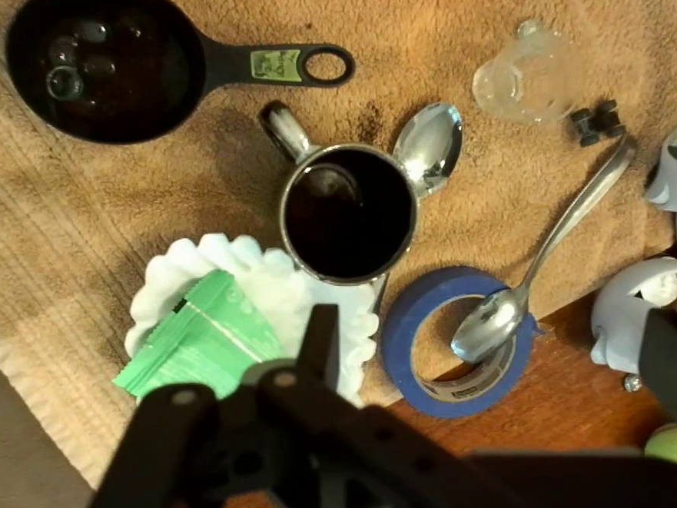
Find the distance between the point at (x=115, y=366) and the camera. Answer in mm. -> 370 mm.
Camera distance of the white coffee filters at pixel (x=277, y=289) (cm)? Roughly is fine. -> 37 cm.
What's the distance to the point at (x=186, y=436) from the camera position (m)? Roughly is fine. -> 0.10 m.
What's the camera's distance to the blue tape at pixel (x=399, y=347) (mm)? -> 376 mm.
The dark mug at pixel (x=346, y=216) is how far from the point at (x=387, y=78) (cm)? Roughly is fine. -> 9 cm.
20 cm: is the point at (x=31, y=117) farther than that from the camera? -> Yes.
